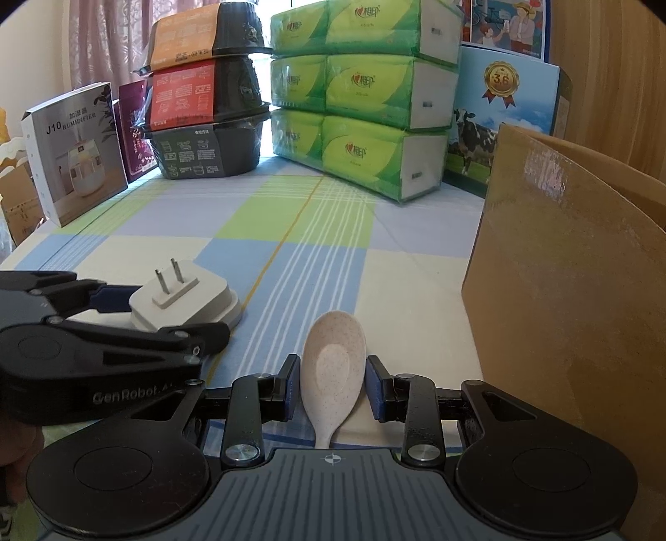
### Can you tell how far the surface at x=562, y=205 is from the camera in m? Leave out the unit.
0.090

### As seen in the photo, which lies farther from the camera: the speckled spoon at pixel x=333, y=375 or the cardboard box at pixel x=583, y=283?
speckled spoon

### Estimate the distance that separates the speckled spoon at pixel x=333, y=375 and the cardboard box at pixel x=583, y=283. (Unit: m) Leave out the unit.
0.112

### What's the distance from my viewpoint to the surface at x=314, y=338 in m? Leave out the unit.
0.147

### How much distance separates the camera from the surface at x=304, y=283 in m? Leave out the unit.
0.234

### Going by depth from the camera, is the surface at x=129, y=360 the nearer one relative to the surface at x=298, y=338? Reply YES or NO.
YES

### Depth reading at the surface at x=212, y=80 in m? Leave out the unit.
0.319

### Range to the surface at x=578, y=235 in m? Leave out the unit.
0.080

